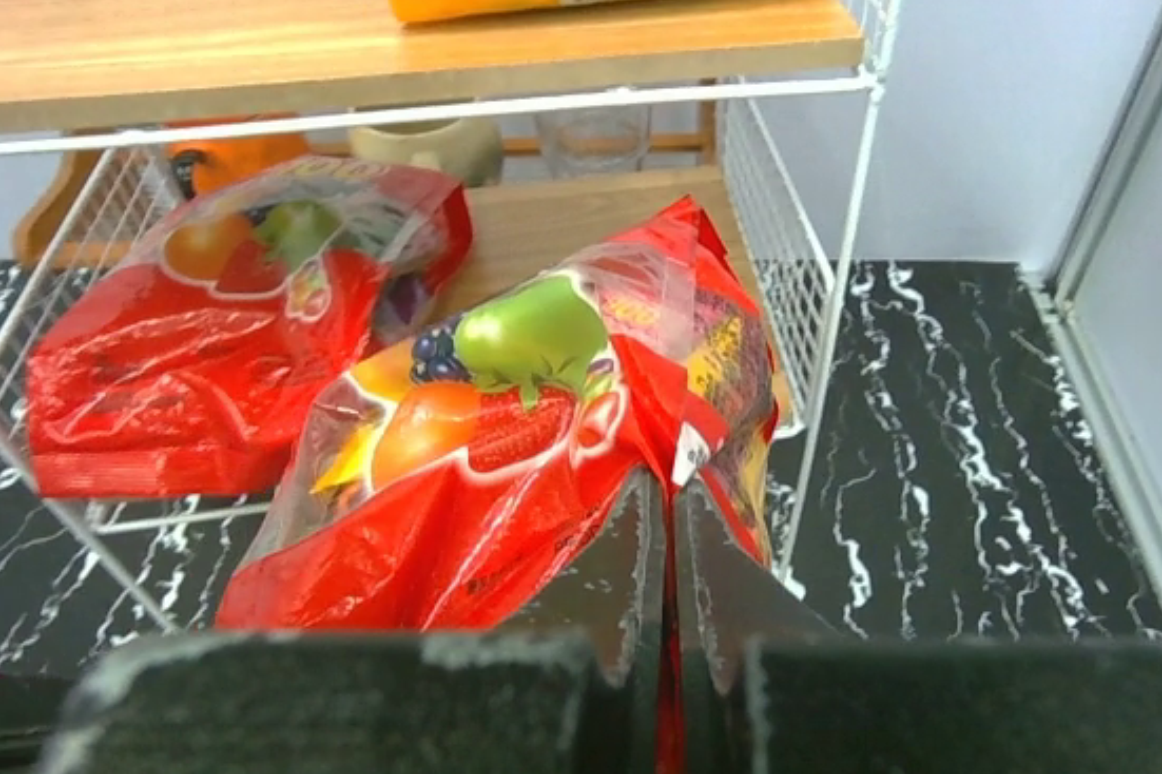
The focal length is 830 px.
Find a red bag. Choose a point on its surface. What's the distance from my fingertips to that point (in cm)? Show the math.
Where the fingertips would meet: pixel (669, 492), depth ~ 14.9 cm
Red bag: pixel (176, 380), depth ~ 29.4 cm
Ahead = object depth - fingertip depth = 29.4 - 14.9 = 14.5 cm
Right of the fingertips ~ -17.9 cm
Down from the fingertips ~ -2.1 cm
Total distance = sqrt(ahead**2 + right**2 + down**2) = sqrt(14.5**2 + (-17.9)**2 + (-2.1)**2) = 23.1 cm
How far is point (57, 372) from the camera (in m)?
0.29
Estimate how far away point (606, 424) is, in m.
0.15
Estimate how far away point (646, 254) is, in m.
0.18
